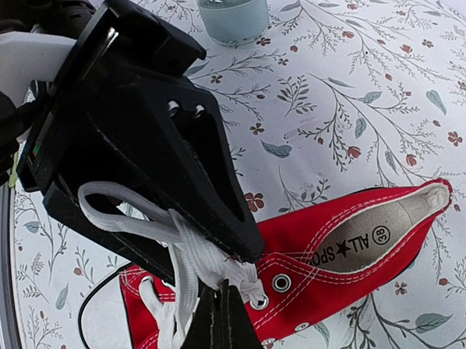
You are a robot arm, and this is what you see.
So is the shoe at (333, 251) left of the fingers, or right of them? Right, I think.
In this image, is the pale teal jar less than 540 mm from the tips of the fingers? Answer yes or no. Yes.
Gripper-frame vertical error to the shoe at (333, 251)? Move the gripper 31 mm down.
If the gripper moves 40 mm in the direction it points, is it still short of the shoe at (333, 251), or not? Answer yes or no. Yes.
